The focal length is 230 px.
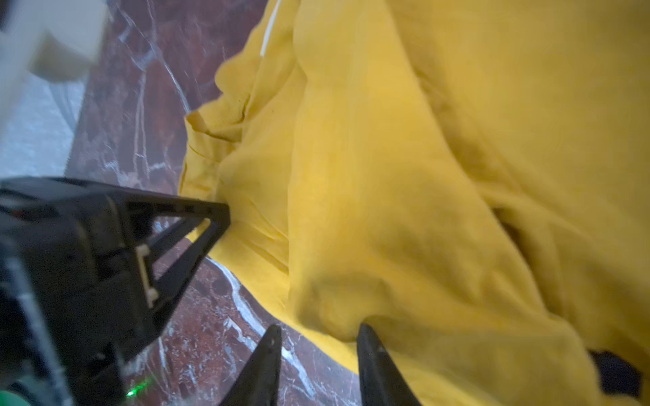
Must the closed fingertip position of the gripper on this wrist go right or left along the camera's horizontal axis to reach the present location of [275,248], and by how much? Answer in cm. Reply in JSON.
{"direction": "left", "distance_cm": 2.3}

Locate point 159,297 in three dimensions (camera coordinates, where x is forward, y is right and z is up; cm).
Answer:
(10.7, -7.4, -4.1)

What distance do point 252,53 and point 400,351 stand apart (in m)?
0.166

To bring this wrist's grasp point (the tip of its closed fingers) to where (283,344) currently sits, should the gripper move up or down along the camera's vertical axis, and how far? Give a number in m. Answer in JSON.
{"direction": "down", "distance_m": 0.037}

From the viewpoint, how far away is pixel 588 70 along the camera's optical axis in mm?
78

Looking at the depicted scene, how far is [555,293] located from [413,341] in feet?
0.171

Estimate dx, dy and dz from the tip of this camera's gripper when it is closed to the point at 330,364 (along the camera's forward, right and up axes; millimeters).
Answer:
(43, 10, -40)

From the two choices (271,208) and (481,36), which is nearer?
(481,36)

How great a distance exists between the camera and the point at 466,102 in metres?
0.093

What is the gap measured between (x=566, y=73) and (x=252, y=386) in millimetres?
141

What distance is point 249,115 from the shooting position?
0.468ft

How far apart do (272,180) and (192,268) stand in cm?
6.3

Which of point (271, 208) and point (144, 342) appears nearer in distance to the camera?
point (144, 342)

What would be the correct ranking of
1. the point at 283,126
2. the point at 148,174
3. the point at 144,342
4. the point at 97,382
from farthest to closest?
the point at 148,174, the point at 283,126, the point at 144,342, the point at 97,382

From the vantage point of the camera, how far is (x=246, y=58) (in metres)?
0.143

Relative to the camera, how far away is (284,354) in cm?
15.3

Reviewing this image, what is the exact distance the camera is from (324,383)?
0.458 ft

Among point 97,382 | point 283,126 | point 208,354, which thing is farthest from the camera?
point 208,354

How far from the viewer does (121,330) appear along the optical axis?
82 millimetres

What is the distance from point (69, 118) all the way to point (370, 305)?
17.21 inches

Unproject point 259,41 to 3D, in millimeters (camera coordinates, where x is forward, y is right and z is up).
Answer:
(137, -34, 91)

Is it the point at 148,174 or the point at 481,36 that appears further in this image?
the point at 148,174

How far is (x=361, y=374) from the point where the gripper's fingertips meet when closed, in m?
0.022

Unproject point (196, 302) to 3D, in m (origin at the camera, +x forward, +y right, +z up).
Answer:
(0.192, -0.101, -0.077)

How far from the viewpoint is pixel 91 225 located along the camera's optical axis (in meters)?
0.074

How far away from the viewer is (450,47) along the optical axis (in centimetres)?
9.6

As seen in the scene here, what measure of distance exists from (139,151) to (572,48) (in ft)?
0.979
